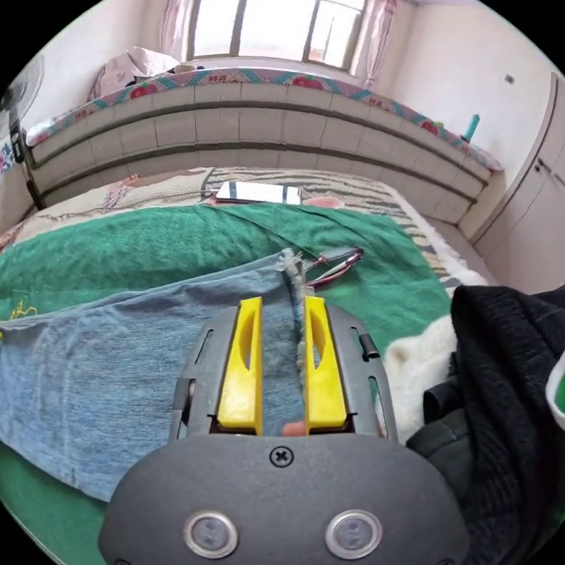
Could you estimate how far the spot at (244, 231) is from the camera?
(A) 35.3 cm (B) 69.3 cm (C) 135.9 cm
A
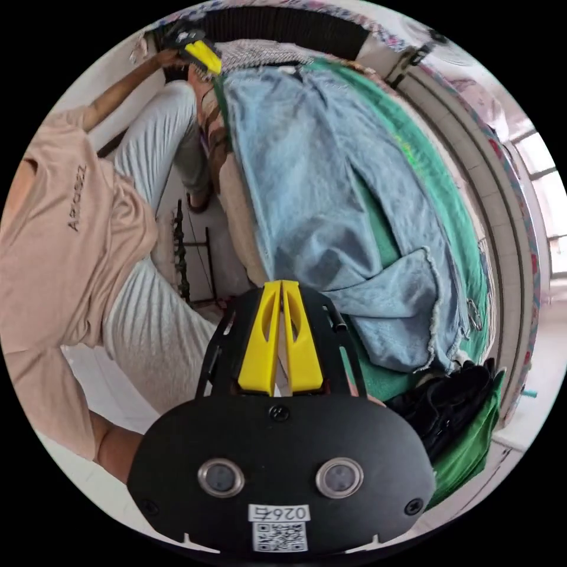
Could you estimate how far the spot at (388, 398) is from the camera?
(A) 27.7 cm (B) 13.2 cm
A
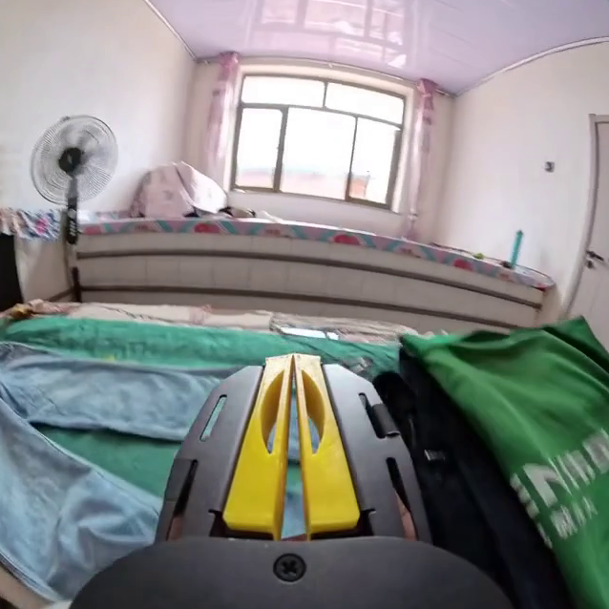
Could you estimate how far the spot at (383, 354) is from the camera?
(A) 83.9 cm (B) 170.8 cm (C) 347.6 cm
A
